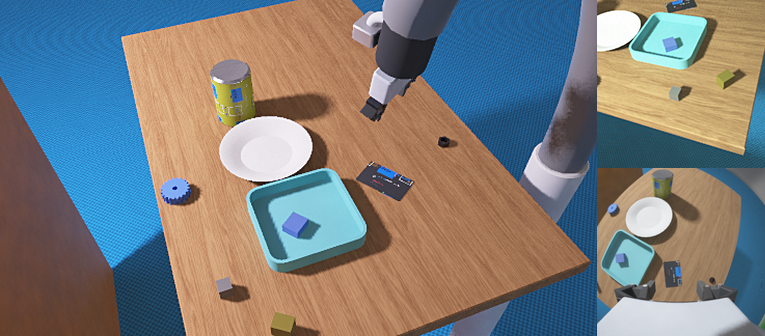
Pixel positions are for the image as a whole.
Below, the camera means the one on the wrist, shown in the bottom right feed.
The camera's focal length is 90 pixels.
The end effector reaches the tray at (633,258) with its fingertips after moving 141 millimetres to the left, 10 millimetres up and 157 millimetres forward.
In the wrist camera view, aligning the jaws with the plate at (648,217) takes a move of 98 millimetres to the left and 155 millimetres up.
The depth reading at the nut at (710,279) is 279 millimetres.
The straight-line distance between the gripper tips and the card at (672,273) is 174 millimetres.
